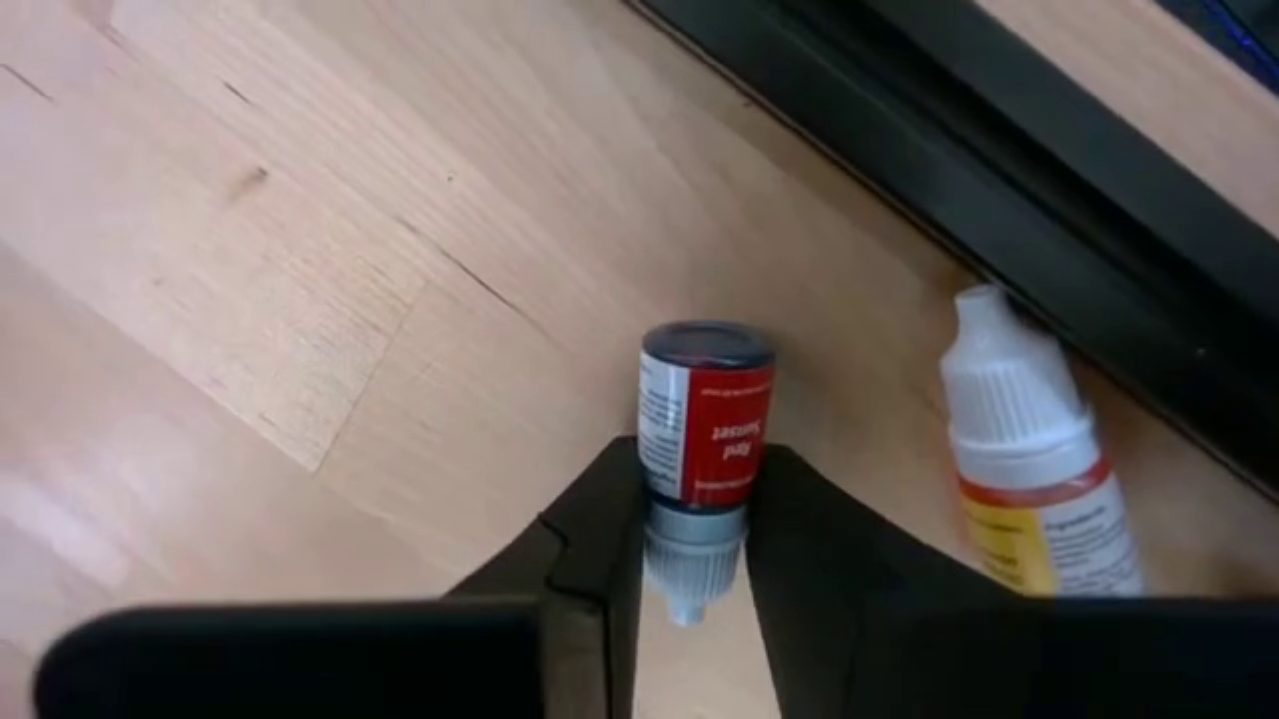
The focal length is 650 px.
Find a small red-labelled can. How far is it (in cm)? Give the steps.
Pixel: (708, 360)
Edges: (637, 408), (767, 419)
Size in the image = √((767 − 637)² + (419 − 408)²) = 130 px
Real size ≈ 1.6 cm
Depth = focal length × real size ÷ size in the image = 650 × 1.6 ÷ 130 = 8.0 cm
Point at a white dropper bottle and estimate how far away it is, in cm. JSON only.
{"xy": [1042, 496], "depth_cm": 7.5}
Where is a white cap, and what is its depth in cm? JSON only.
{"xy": [690, 538], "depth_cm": 8.5}
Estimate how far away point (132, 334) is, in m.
0.114
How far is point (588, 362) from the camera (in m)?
0.099
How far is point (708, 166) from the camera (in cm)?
8.7
